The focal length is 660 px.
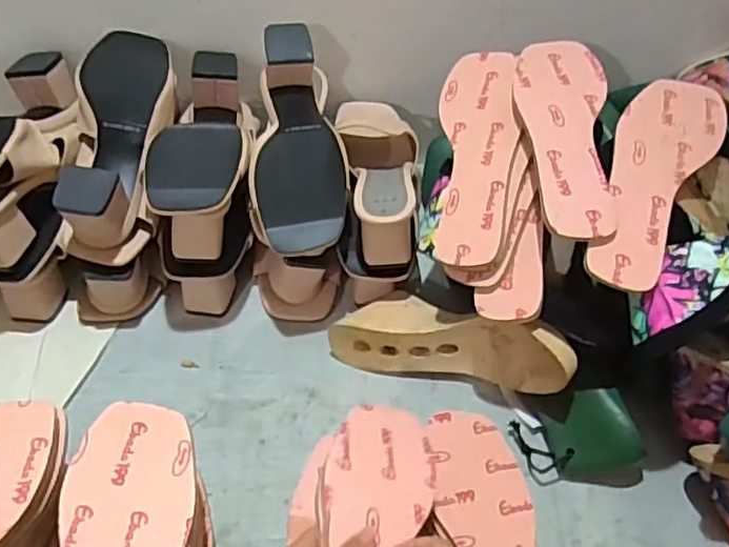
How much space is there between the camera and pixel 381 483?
0.491 meters

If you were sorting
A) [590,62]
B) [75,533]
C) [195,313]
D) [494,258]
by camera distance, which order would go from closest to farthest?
[75,533], [494,258], [590,62], [195,313]

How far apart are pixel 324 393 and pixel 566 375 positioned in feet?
0.763

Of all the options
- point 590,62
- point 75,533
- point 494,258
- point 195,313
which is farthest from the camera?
point 195,313

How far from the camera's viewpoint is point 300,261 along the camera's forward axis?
0.650 metres

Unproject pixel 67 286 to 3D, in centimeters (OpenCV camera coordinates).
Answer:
(-31.2, 1.4, 70.1)

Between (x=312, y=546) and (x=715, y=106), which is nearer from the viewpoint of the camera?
(x=312, y=546)

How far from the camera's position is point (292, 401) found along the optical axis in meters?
0.640

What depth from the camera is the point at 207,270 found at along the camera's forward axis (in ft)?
2.107

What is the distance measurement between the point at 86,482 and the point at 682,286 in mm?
459

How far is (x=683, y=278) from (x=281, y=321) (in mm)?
387

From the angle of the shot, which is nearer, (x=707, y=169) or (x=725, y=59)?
(x=707, y=169)

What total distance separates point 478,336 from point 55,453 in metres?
0.362

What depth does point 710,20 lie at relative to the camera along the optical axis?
762mm

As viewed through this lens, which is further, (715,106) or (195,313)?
(195,313)

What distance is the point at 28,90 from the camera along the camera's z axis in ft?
2.314

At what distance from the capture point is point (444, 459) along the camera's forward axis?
57.2 cm

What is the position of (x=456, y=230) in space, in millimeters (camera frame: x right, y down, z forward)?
(80, -37, 576)

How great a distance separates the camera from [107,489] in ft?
1.476

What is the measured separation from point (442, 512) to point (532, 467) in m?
0.102

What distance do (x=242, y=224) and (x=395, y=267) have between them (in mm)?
155

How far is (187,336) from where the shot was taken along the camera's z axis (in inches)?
27.05

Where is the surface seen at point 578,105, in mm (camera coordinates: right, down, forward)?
(191, -150, 588)
